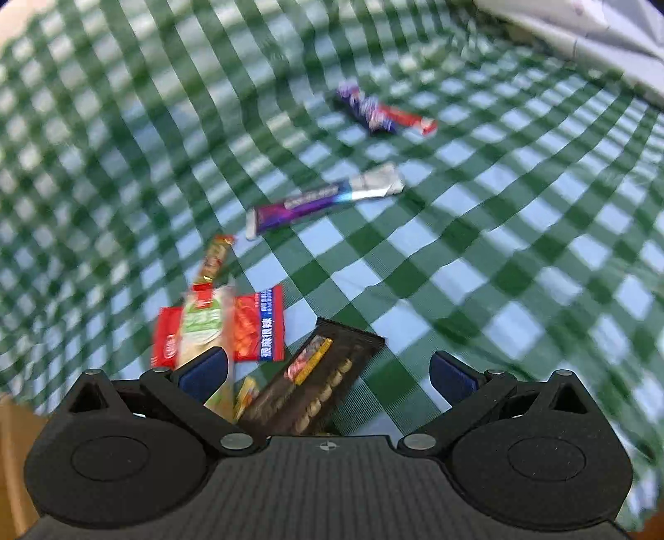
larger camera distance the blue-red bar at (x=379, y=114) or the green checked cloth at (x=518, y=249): the blue-red bar
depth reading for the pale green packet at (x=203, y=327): 0.222 m
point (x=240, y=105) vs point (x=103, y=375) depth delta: 0.301 m
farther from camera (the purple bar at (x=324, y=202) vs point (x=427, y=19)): point (x=427, y=19)
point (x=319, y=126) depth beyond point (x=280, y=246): 0.099 m
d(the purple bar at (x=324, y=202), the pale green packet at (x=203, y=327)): 0.162 m
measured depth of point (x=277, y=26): 0.341 m
